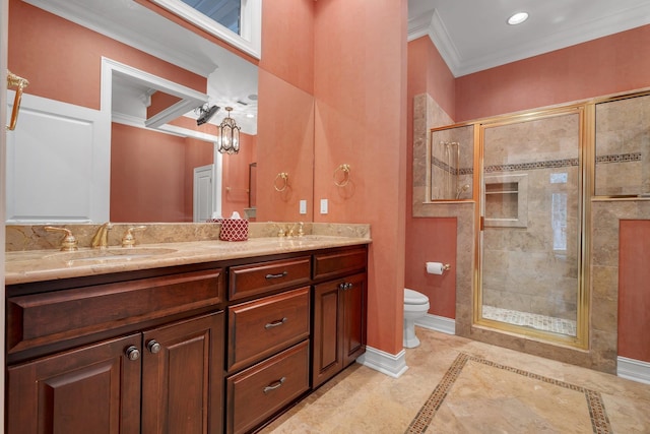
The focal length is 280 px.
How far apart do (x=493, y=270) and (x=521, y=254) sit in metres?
0.40

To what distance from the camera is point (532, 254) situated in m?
2.80

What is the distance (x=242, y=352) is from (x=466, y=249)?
7.03ft

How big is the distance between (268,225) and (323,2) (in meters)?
1.90

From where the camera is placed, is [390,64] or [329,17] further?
[329,17]

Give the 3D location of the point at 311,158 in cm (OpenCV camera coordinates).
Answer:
(-12, -49, 238)

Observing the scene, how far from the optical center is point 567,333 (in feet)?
7.25

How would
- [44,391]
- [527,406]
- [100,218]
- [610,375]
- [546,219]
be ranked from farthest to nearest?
[546,219], [610,375], [527,406], [100,218], [44,391]

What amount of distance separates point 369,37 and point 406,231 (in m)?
1.79

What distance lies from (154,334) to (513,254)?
3113 millimetres

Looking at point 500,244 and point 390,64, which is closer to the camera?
point 390,64

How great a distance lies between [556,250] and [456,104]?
1.97 meters

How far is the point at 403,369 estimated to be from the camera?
1948mm

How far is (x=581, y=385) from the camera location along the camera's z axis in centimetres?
181

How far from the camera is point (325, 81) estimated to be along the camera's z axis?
2316mm

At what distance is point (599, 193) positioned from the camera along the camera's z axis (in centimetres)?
208

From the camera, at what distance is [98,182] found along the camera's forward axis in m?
1.32

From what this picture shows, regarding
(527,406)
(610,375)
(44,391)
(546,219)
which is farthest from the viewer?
(546,219)

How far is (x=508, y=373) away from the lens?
194 centimetres

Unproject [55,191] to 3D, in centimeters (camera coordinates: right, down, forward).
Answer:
(-116, -11, 121)

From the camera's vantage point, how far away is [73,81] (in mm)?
1257

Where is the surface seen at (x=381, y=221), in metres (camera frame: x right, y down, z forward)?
(0.39, 0.03, 1.97)

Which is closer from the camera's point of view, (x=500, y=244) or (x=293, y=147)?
(x=293, y=147)
